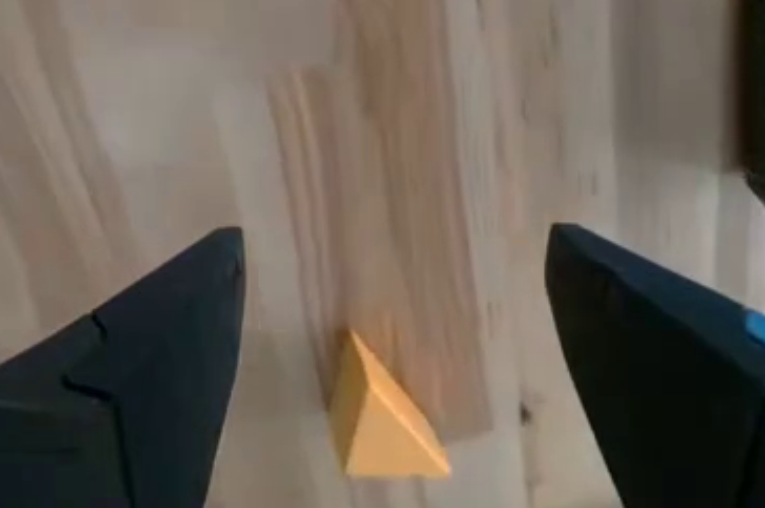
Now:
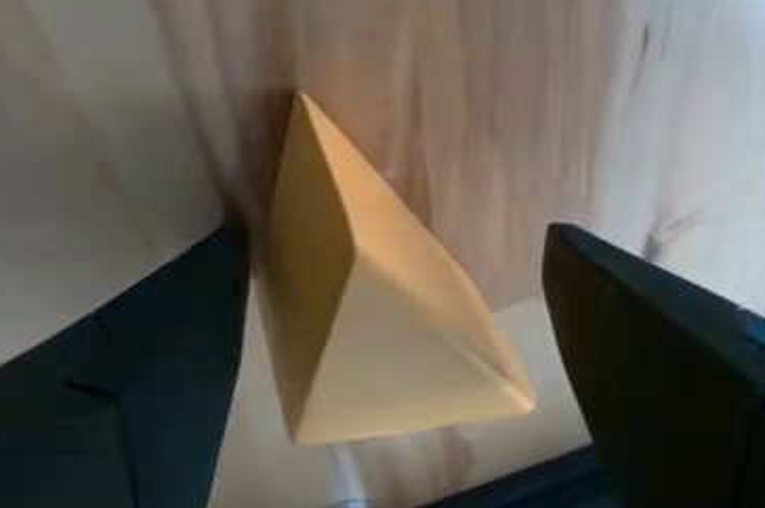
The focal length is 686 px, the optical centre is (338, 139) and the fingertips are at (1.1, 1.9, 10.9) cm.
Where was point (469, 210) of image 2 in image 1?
[425, 389]
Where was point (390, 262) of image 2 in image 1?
[386, 396]
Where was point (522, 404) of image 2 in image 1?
[445, 470]
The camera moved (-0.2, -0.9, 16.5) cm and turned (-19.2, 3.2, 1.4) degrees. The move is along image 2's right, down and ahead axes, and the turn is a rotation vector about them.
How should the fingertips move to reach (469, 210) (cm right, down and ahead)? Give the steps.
Match in image 1: (425, 389)
Lens distortion: small
Corrected for the turn = (425, 389) rotated by (19.2, -3.2, -1.4) degrees = (385, 147)
Parallax in x = 385 - 469 = -84 px
Pixels from centre = 385 - 338 = 47 px
Depth = (focal length · move right - pixels from centre · move ahead) / parallax = (686 · (-0.2) - 47 · 16.5) / (-84) = (-137.2 - 775.5) / (-84) = -912.7 / (-84) = 10.9 cm
Right of the camera = (x - centre x) · depth / focal length = (469 - 338) · 10.9 / 686 = 2.1 cm
Down from the camera = (y - centre y) · depth / focal length = (210 - 139) · 10.9 / 686 = 1.1 cm
Offset = (right, down, depth) - fingertips = (2.1, 1.1, 10.9) - (1.1, 1.9, 10.9) = (1.0, -0.8, 0.0) cm
Between the fingers? yes
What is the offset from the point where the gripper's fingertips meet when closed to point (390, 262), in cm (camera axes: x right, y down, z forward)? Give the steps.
Match in image 1: (386, 396)
Lens distortion: small
Corrected for the turn = (386, 396) rotated by (19.2, -3.2, -1.4) degrees = (349, 154)
Parallax in y = 154 - 262 = -108 px
Pixels from centre = 154 - 139 = 15 px
Depth = (focal length · move down - pixels from centre · move ahead) / parallax = (686 · (-0.9) - 15 · 16.5) / (-108) = (-617.4 - 247.5) / (-108) = -864.9 / (-108) = 8.0 cm
Right of the camera = (x - centre x) · depth / focal length = (390 - 338) · 8.0 / 686 = 0.6 cm
Down from the camera = (y - centre y) · depth / focal length = (262 - 139) · 8.0 / 686 = 1.4 cm
Offset = (right, down, depth) - fingertips = (0.6, 1.4, 8.0) - (1.1, 1.9, 10.9) = (-0.5, -0.5, -2.9) cm
Between the fingers? maybe
